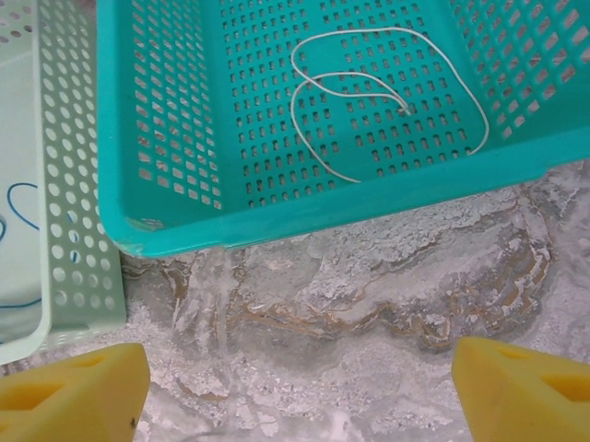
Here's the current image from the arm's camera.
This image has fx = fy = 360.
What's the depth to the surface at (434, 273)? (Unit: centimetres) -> About 23.8 centimetres.
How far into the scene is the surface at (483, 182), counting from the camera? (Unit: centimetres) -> About 14.6 centimetres.
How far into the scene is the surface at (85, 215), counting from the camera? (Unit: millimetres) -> About 255 millimetres.
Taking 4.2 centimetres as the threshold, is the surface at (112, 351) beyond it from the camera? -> Yes.
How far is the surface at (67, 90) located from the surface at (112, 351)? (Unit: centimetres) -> About 27.3 centimetres.
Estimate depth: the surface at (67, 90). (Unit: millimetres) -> About 280 millimetres.
